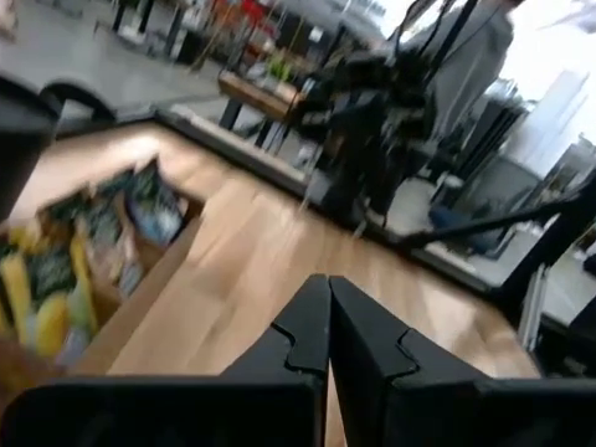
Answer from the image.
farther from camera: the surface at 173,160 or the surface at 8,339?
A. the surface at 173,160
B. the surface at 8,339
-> A. the surface at 173,160
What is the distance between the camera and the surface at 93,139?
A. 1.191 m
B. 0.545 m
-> B. 0.545 m
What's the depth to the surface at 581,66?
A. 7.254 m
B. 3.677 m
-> B. 3.677 m
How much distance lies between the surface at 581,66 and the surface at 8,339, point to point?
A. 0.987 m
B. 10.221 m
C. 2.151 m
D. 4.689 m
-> D. 4.689 m
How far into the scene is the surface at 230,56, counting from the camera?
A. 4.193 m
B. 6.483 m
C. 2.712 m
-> A. 4.193 m
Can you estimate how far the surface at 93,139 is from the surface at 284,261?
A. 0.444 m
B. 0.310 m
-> B. 0.310 m
